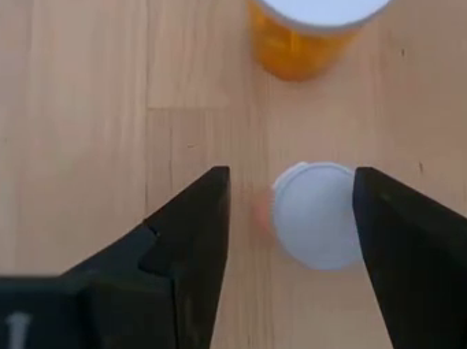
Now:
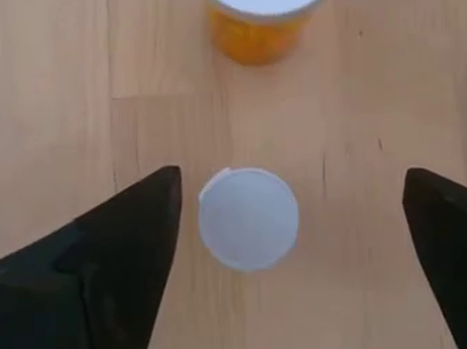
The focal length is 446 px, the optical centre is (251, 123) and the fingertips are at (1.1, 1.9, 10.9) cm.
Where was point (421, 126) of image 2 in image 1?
[464, 149]
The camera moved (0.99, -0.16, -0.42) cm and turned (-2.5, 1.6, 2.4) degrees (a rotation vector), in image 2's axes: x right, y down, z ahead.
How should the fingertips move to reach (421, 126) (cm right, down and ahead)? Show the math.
Match in image 1: (464, 149)
Lens distortion: small
Corrected for the turn = (464, 149) rotated by (2.5, -1.6, -2.4) degrees = (449, 121)
Disparity in x = 449 - 421 = 28 px
Pixels from centre = 449 - 251 = 198 px
Depth = (focal length × move right - pixels from centre × move ahead) / disparity = (446 × 0.99 - 198 × (-0.42)) / 28 = (441.54 - (-83.16)) / 28 = 524.7 / 28 = 18.7 cm
Right of the camera = (x - centre x) × depth / focal length = (421 - 251) × 18.7 / 446 = 7.1 cm
Down from the camera = (y - centre y) × depth / focal length = (126 - 123) × 18.7 / 446 = 0.1 cm
From the fingertips = (right, down, depth) - fingertips = (7.1, 0.1, 18.7) - (1.1, 1.9, 10.9) = (6.0, -1.8, 7.8) cm
Is that point where the fingertips would close? no
